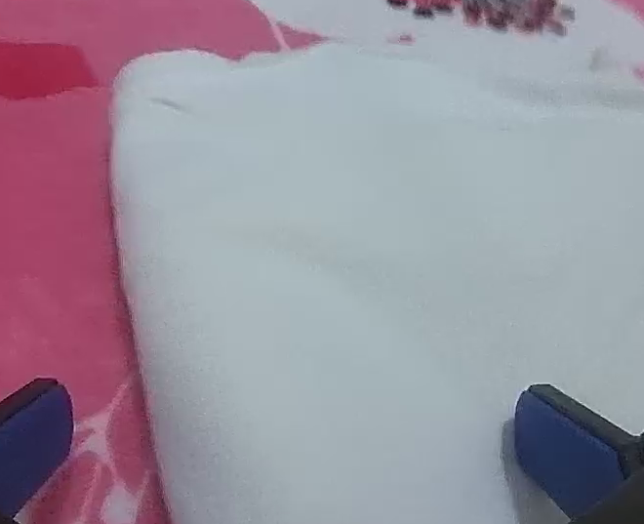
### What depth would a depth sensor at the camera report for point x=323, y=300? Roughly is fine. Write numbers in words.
Fifteen centimetres.

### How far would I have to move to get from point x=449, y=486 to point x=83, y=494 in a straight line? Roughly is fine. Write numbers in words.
Eight centimetres.

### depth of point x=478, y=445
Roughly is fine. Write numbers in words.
Fourteen centimetres.

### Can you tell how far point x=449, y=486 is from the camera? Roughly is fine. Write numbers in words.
Thirteen centimetres.

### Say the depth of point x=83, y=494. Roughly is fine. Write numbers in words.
Fifteen centimetres.

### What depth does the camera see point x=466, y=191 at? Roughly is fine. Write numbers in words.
Nineteen centimetres.

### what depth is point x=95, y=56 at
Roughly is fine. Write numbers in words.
Twenty-seven centimetres.

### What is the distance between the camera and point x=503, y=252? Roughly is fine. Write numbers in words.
Eighteen centimetres.

